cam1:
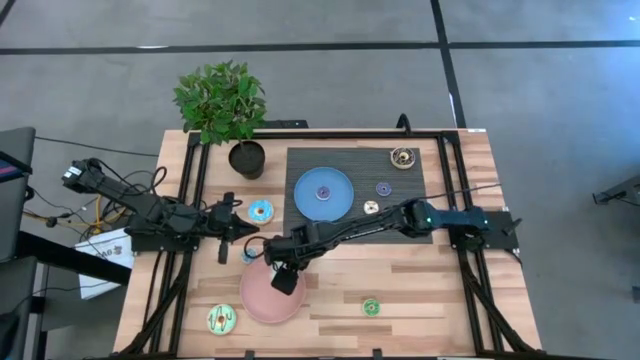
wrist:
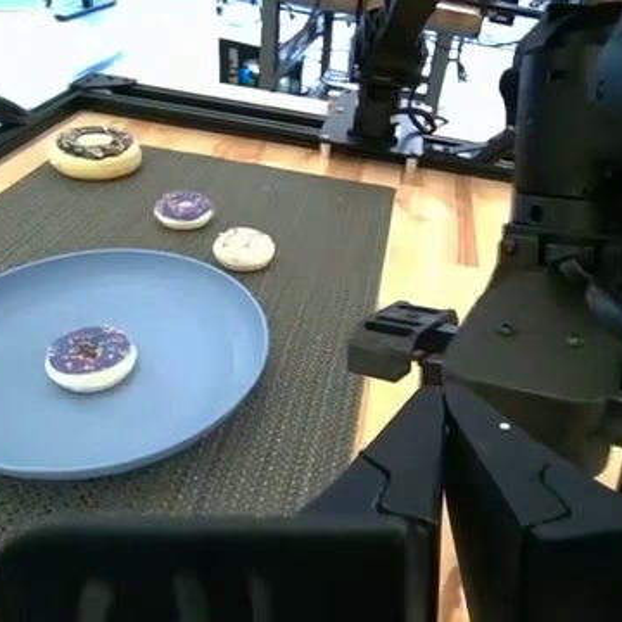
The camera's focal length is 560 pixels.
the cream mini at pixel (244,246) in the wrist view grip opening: 0.054 metres
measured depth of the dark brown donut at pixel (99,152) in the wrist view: 0.590 metres
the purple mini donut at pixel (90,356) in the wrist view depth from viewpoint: 0.356 metres
